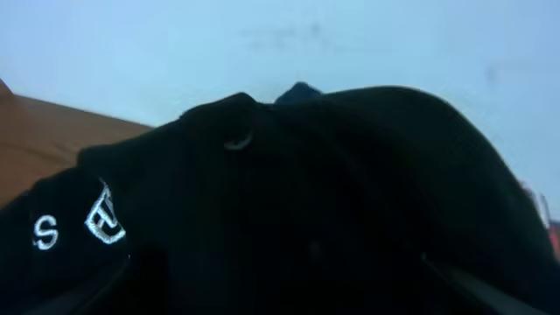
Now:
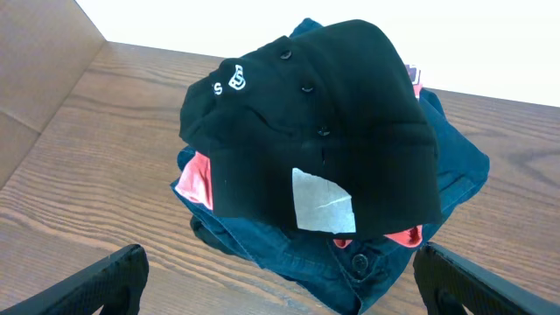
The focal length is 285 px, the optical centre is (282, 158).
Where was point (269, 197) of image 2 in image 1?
out of view
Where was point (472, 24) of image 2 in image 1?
out of view
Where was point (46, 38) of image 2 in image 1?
out of view
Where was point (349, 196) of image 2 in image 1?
out of view
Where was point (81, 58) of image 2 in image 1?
out of view
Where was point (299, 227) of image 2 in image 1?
out of view
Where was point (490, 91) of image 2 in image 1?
out of view
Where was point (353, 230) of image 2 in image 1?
out of view
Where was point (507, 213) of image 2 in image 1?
out of view
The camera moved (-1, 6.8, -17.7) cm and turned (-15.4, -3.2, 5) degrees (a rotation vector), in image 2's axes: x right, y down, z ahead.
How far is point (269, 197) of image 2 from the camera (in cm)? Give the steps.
In image 1: out of view, so can't triangulate
Depth ≈ 23.7 cm
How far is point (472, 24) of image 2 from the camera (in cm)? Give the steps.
In image 1: out of view, so can't triangulate
Depth ≈ 33.5 cm
